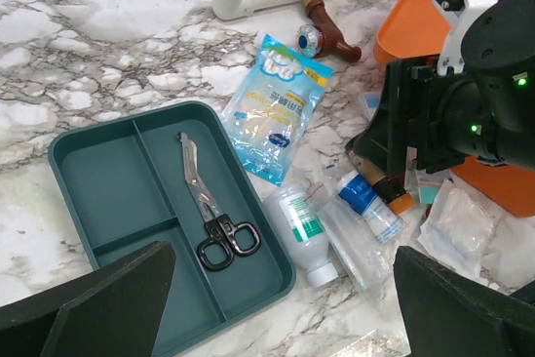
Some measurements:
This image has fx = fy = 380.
Dragging the teal tray at (119,168) to the right in the image: away from the centre or toward the centre?
A. away from the centre
B. toward the centre
B
Would the centre of the photo get closer to the teal tray at (119,168) if the teal tray at (119,168) were nudged slightly leftward?
A. no
B. yes
A
